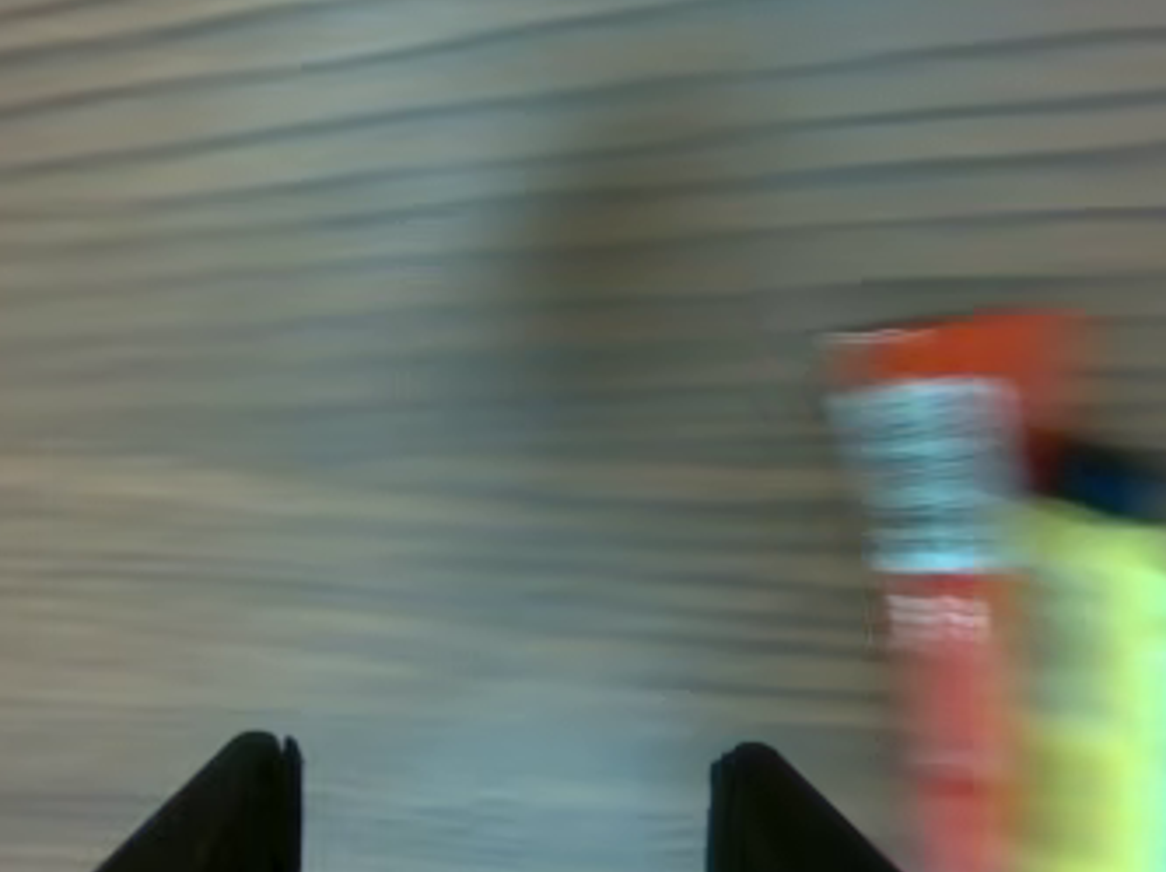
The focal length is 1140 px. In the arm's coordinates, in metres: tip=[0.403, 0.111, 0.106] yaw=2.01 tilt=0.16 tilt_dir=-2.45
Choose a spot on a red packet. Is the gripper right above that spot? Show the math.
Red packet: pixel (950, 386)
Going straight down, the gripper lands at: (542, 409)
Error right in the picture ≈ 0.070 m
Error up in the picture ≈ 0.006 m
Picture right, in the arm's axes = (cos(yaw), sin(yaw)) = (cos(2.01), sin(2.01)) = (-0.425, 0.905)
Picture up, in the arm's axes = (-sin(yaw), cos(yaw)) = (-0.905, -0.425)
Move = error right × picture right + error up × picture up = 0.070 × (-0.425, 0.905) + 0.006 × (-0.905, -0.425) = (-0.035, 0.061) m
New position = tip + move = (0.403, 0.111) + (-0.035, 0.061) = (0.368, 0.172) m
Length of the move = √((-0.035)² + 0.061²) = 0.070 m
Lined up (within 0.02 m)? 0.070 ≥ 0.02, so no
